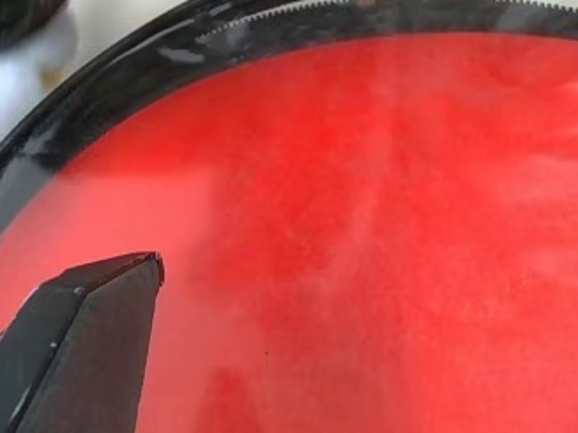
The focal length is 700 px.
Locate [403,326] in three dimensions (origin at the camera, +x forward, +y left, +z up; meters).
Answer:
(0.110, -0.018, -0.017)

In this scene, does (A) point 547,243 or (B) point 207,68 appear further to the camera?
(B) point 207,68

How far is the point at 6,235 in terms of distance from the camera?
0.485 feet

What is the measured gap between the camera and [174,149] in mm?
150

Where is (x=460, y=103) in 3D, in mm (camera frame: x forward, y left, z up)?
(134, -33, 22)

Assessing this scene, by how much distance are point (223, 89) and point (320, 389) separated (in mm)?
74

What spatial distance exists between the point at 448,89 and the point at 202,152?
0.05 meters

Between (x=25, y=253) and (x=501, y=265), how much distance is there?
92 millimetres

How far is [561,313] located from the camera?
0.10 metres

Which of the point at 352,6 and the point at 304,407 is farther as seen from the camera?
the point at 352,6

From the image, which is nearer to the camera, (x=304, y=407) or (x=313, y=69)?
(x=304, y=407)

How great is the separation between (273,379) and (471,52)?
0.08 metres

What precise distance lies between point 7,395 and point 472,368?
0.07 metres

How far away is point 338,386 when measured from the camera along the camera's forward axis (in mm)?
106

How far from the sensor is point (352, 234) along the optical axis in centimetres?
12.4

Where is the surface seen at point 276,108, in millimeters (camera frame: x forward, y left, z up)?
(147, 2, 23)

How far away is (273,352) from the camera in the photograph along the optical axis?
113 mm

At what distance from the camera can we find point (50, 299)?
78mm

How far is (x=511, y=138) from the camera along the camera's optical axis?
126mm

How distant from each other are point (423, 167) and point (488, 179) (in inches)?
0.49

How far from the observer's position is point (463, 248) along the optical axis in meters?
0.12
